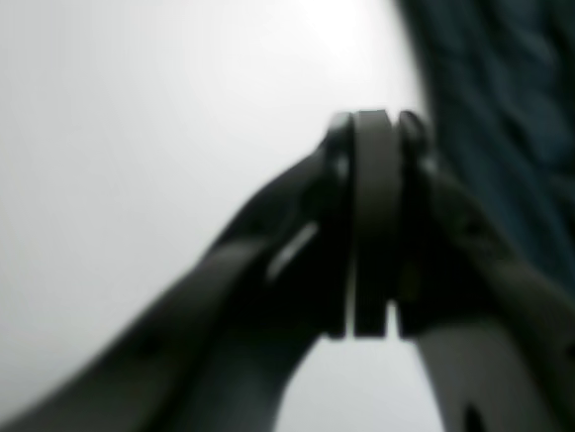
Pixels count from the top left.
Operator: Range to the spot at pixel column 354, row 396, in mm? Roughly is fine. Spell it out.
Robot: two hundred fifteen millimetres
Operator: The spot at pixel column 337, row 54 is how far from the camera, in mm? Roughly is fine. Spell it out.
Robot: two hundred thirty-three millimetres
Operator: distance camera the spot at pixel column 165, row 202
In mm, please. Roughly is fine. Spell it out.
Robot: two hundred two millimetres
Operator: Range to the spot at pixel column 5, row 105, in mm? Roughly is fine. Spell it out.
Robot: one hundred eighty-nine millimetres
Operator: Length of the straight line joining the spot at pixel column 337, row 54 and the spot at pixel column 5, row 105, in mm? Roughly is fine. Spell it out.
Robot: one hundred twenty-seven millimetres
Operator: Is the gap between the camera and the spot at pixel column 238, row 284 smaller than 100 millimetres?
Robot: yes
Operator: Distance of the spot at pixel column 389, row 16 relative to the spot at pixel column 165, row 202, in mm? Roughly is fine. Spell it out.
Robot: one hundred thirty-four millimetres
